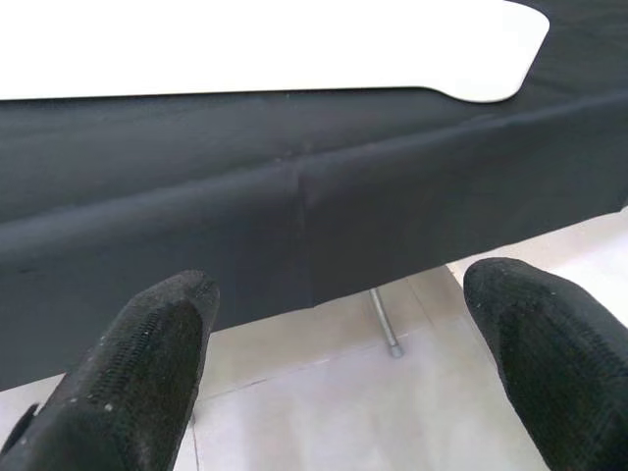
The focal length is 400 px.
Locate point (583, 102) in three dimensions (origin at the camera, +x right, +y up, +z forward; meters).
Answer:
(0.165, 0.082, 0.247)

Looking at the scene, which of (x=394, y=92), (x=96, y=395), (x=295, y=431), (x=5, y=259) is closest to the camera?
(x=96, y=395)

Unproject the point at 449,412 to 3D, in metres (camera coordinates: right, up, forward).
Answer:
(0.274, -0.368, 0.824)

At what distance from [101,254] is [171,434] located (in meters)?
0.15

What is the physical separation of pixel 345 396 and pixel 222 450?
0.875 feet

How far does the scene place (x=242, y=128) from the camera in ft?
0.74

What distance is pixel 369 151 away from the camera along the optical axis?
0.22 metres

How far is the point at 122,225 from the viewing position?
0.19m

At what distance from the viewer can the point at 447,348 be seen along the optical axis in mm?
913

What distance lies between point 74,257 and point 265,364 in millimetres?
745

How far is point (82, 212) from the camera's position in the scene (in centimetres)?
18.8

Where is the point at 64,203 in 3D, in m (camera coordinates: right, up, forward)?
(-0.120, 0.015, 0.189)

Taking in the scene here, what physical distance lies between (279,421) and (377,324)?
309mm

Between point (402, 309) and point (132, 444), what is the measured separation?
3.157ft

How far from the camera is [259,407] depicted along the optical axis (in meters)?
0.83

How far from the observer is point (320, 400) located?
836 mm

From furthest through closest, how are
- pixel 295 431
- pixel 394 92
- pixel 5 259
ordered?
1. pixel 295 431
2. pixel 394 92
3. pixel 5 259

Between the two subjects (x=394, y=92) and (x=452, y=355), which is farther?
(x=452, y=355)

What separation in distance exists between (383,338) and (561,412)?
2.926ft

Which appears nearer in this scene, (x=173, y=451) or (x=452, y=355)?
(x=173, y=451)

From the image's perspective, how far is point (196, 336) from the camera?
8.2 cm

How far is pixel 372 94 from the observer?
9.87 inches

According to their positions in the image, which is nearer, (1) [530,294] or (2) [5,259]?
(1) [530,294]
